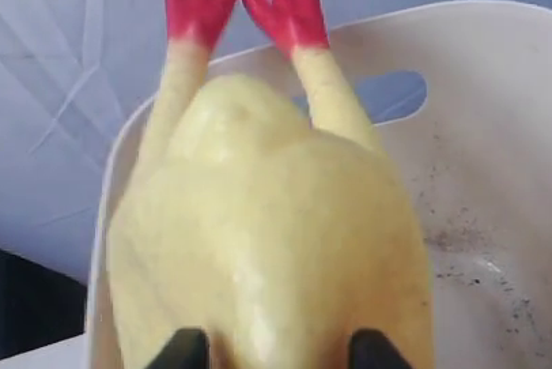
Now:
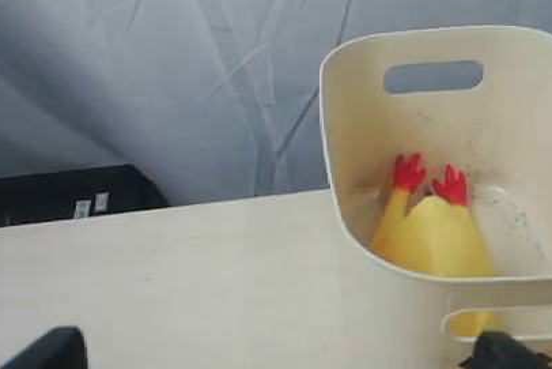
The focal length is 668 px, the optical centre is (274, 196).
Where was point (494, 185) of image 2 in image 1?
[471, 254]
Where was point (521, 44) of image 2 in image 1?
[484, 31]
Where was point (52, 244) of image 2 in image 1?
out of view
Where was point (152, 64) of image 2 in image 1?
out of view
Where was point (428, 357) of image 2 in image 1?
out of view
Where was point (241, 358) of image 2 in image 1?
out of view
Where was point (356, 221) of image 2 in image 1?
hidden
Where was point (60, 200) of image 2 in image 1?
out of view
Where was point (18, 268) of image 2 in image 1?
out of view
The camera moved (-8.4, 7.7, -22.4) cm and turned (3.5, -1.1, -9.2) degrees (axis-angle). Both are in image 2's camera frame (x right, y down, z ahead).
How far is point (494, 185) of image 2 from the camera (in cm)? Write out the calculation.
Match in image 1: (471, 254)
Lens distortion: small
Corrected for the turn = (471, 254) rotated by (-3.5, 1.1, 9.2) degrees = (471, 328)
Shift in y = 328 - 185 = 143 px
Pixels from centre = 328 - 196 = 132 px
Depth = (focal length × move down - pixels from centre × move ahead) / shift = (668 × 7.7 - 132 × (-22.4)) / 143 = (5143.6 - (-2956.8)) / 143 = 8100.4 / 143 = 56.6 cm
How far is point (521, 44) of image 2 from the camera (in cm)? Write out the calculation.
Match in image 1: (484, 31)
Lens distortion: small
Corrected for the turn = (484, 31) rotated by (-3.5, 1.1, 9.2) degrees = (516, 109)
Shift in y = 109 - 44 = 65 px
Pixels from centre = 109 - 196 = -87 px
Depth = (focal length × move down - pixels from centre × move ahead) / shift = (668 × 7.7 - (-87) × (-22.4)) / 65 = (5143.6 - 1948.8) / 65 = 3194.8 / 65 = 49.2 cm
